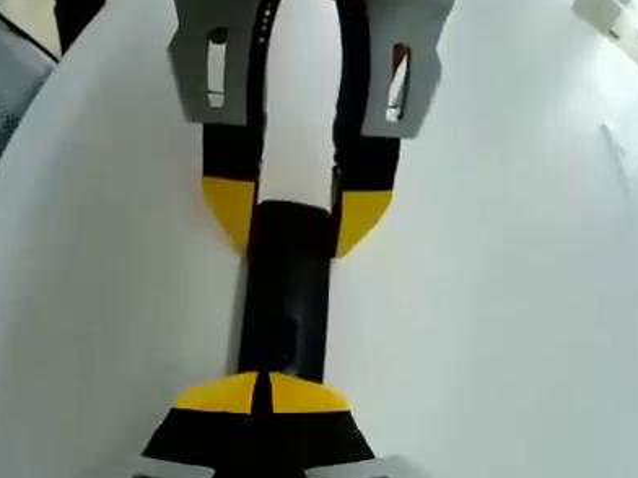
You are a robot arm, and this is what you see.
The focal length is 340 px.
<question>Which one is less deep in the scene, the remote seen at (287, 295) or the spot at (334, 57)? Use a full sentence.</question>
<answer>Of the remote seen at (287, 295) and the spot at (334, 57), nearest the camera position is the remote seen at (287, 295).</answer>
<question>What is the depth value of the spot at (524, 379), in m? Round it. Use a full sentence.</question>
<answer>Looking through the camera, the spot at (524, 379) is about 0.18 m away.</answer>
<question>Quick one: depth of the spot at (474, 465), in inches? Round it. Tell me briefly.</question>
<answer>The spot at (474, 465) sits 6 in from the camera.</answer>
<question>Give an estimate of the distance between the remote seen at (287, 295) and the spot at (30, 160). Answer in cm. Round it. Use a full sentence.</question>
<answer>The direct distance between the remote seen at (287, 295) and the spot at (30, 160) works out to 18 cm.</answer>
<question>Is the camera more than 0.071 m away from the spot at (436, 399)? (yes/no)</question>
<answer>yes</answer>
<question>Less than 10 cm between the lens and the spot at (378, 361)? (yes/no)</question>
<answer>no</answer>
